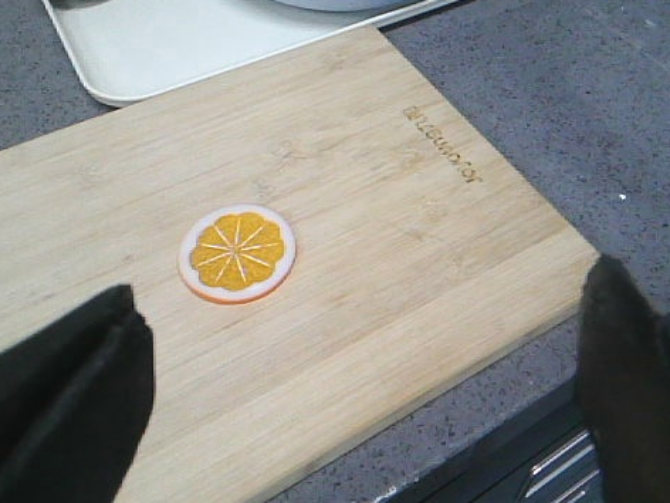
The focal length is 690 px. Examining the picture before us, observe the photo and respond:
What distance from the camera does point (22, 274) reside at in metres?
0.348

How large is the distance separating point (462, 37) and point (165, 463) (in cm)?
33.1

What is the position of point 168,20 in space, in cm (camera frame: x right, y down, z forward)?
(-11.7, -16.2, 48.8)

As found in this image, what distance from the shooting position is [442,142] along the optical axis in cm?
39.3

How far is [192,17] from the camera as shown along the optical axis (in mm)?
490

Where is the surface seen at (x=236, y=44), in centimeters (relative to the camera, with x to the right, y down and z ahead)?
(-6.7, -14.1, 47.1)

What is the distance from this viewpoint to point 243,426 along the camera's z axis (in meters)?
0.303

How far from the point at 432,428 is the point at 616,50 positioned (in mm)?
299

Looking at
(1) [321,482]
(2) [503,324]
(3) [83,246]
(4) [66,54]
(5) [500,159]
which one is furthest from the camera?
(4) [66,54]

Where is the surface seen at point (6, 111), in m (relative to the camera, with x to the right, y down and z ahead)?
(-0.201, -0.086, 0.438)

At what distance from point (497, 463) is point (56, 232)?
0.820 ft

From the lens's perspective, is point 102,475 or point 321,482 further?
point 321,482

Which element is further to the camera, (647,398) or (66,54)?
(66,54)

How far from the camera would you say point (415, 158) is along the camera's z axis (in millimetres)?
388

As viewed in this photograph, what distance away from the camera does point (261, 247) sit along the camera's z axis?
35.1 centimetres

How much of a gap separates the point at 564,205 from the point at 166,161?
222 mm

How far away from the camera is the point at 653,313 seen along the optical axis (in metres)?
0.092

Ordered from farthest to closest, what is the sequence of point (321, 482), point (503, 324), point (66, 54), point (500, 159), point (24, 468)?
point (66, 54), point (500, 159), point (503, 324), point (321, 482), point (24, 468)

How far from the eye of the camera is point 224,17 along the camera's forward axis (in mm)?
489

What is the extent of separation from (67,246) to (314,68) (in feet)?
0.597

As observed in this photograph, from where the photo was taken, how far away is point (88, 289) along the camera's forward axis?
34.3 centimetres

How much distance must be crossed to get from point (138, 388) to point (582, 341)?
2.67 inches

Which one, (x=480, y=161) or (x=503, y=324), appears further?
(x=480, y=161)
